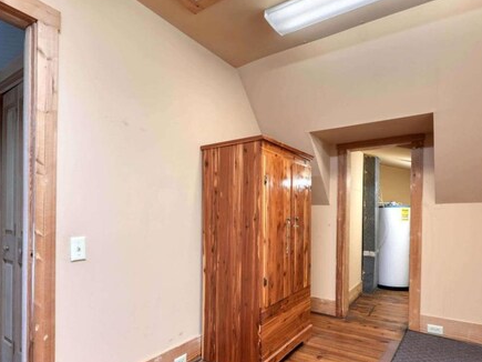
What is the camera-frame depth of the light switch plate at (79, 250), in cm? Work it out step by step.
Edge pixels: (78, 236), (78, 261)
Physical size across the view ≈ 14.0 cm
Size in pixels = 261 - 236 = 25 px
Focal length ≈ 300 px
Depth = focal length * physical size / size in pixels = 300 * 14.0 / 25 = 168.0 cm
